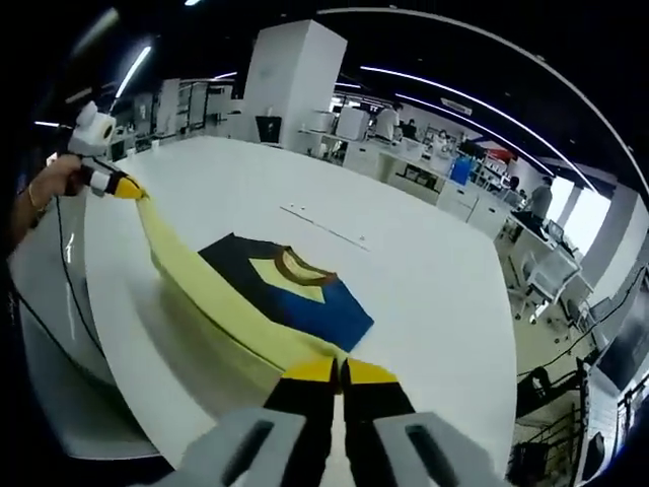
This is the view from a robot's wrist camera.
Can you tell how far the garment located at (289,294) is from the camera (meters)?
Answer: 0.354 meters
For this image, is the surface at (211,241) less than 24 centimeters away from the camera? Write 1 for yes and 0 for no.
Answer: 0
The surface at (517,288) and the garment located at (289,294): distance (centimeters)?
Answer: 280.5 centimeters
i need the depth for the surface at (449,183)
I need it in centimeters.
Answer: 188.5 centimeters
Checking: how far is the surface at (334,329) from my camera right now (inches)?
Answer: 12.4 inches
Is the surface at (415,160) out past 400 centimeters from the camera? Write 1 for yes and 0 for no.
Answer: 0
